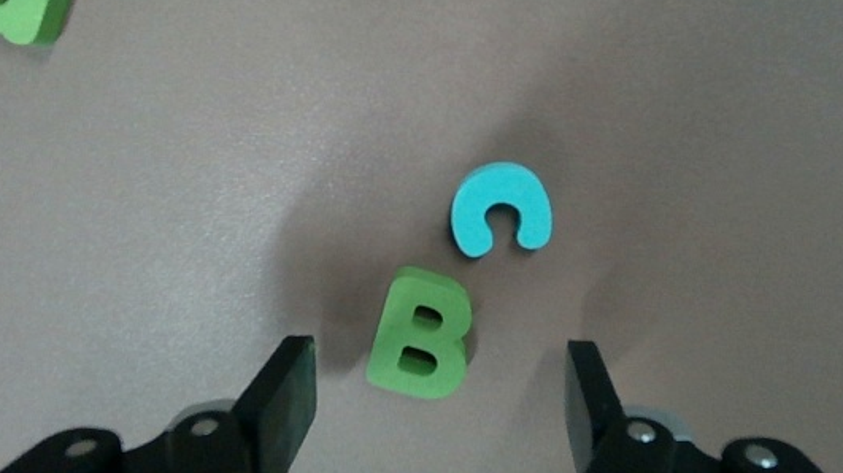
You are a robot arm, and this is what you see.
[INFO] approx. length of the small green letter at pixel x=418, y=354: 32 mm
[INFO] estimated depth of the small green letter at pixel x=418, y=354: 162 mm
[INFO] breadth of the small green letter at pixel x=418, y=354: 22 mm
